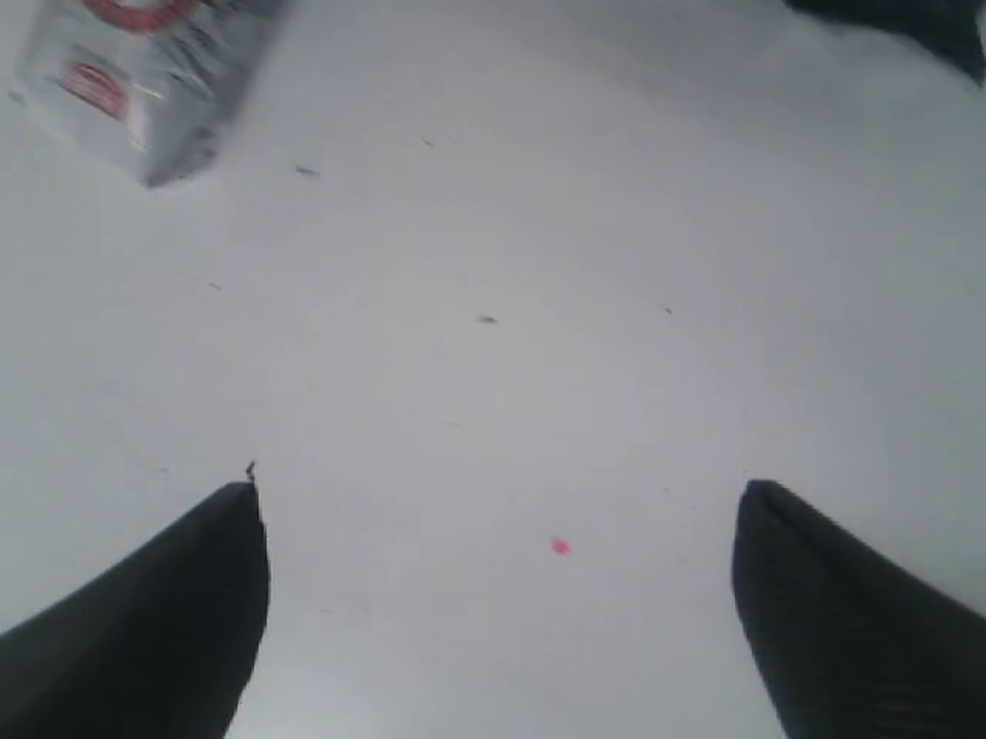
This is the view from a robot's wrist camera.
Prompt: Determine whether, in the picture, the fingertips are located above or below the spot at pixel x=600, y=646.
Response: Above.

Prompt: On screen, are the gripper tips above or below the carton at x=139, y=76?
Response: Below.

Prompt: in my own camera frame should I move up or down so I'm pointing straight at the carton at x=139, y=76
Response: Up.

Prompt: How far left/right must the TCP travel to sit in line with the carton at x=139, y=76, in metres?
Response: Left by 0.098m.

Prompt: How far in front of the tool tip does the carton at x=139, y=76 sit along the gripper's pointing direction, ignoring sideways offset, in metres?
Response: 0.120m.

